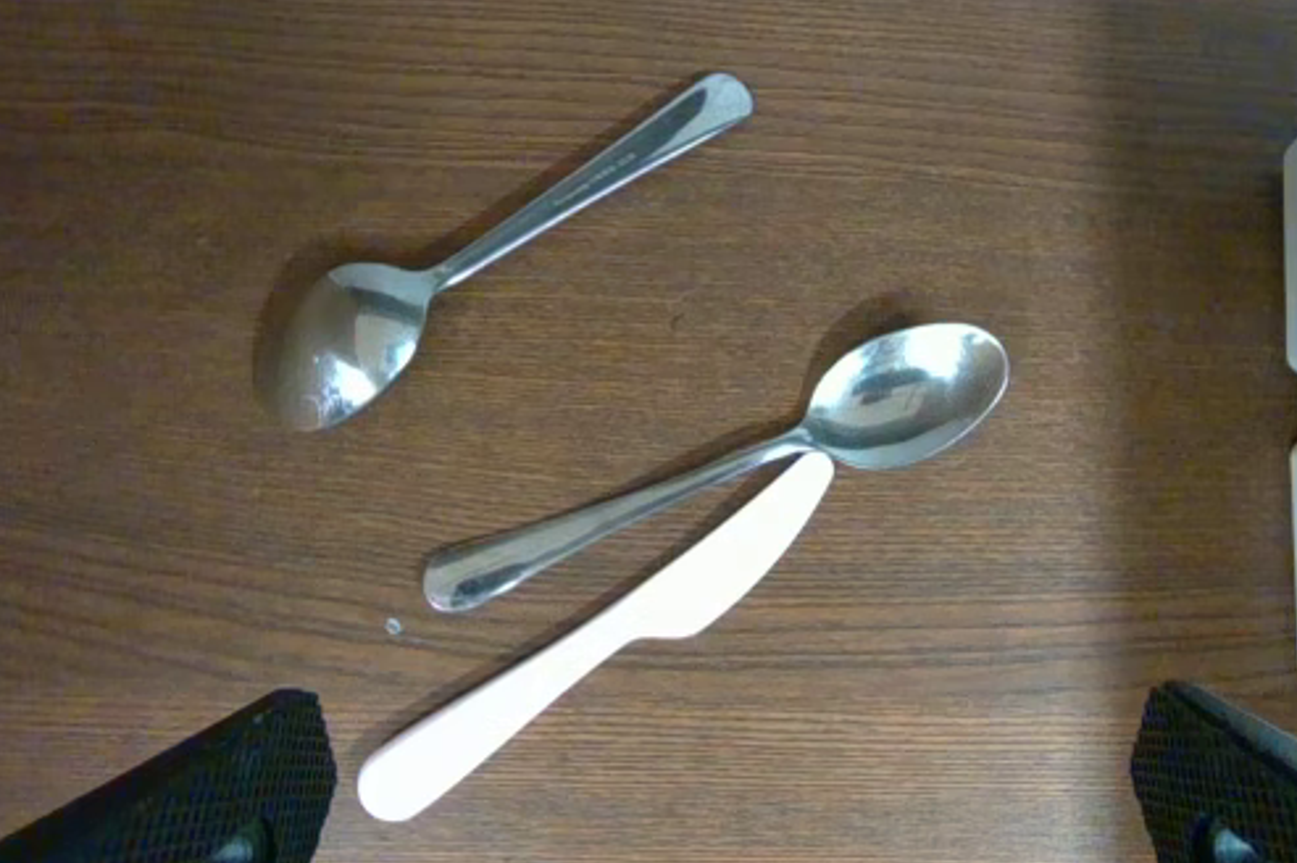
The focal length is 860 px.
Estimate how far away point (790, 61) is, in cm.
29.4
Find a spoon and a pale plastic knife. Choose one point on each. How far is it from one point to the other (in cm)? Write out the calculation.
Spoon: at (914, 385), depth ≈ 27.8 cm
Pale plastic knife: at (435, 753), depth ≈ 26.3 cm
Difference across the image ≈ 19.0 cm
Depth difference = 27.8 - 26.3 = 1.5 cm
Distance = √(difference across the image² + depth difference²) = √(19.0² + 1.5²) = 19.1 cm
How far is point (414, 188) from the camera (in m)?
0.28
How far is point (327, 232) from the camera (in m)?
0.28
